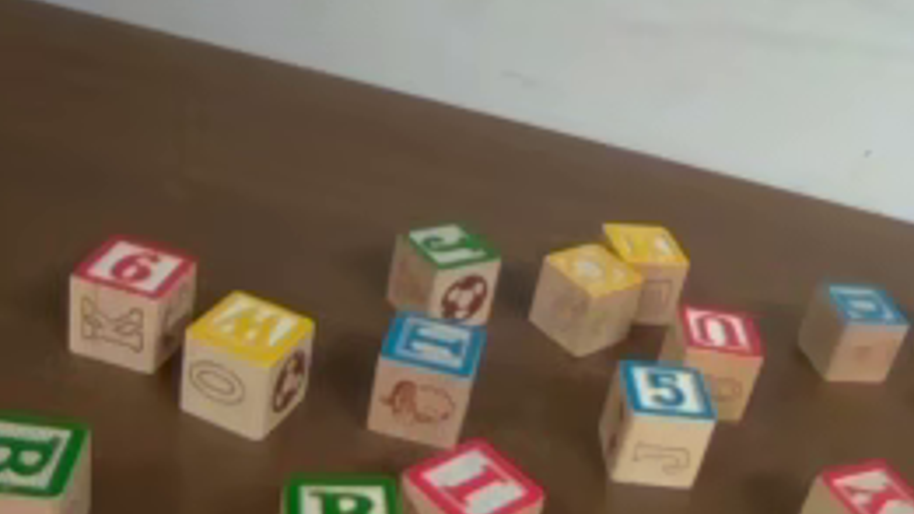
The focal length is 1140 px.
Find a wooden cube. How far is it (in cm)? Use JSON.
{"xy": [134, 281], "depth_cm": 36.4}
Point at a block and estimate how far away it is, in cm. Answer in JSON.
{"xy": [12, 491], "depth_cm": 27.7}
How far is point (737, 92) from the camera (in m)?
0.610
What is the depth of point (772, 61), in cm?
60.0
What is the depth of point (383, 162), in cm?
54.3
